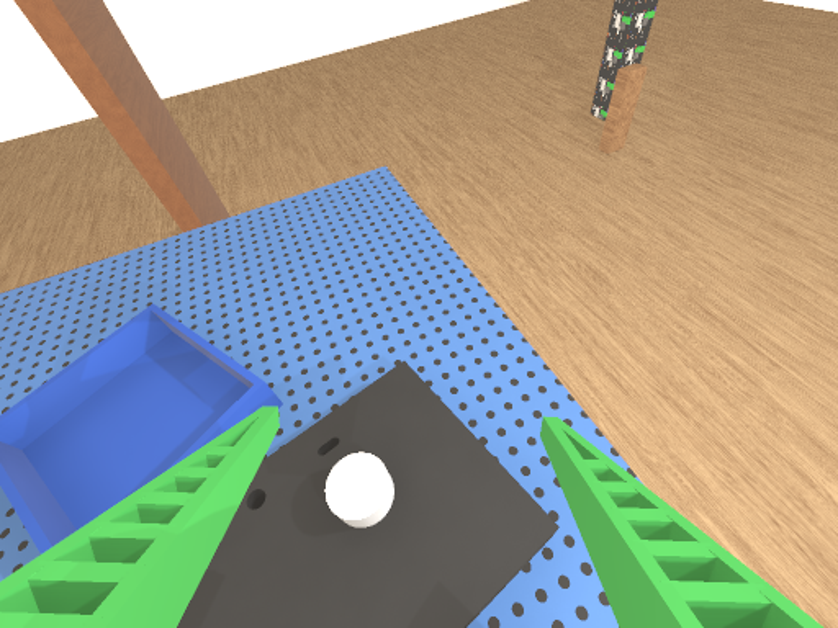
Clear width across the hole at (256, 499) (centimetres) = 1.1
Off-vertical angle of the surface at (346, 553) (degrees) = 90
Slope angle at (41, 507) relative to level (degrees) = 90
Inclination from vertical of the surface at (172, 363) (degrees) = 90
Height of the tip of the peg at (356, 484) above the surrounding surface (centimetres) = 1.8
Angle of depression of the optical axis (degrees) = 49
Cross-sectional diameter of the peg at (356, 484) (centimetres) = 3.5
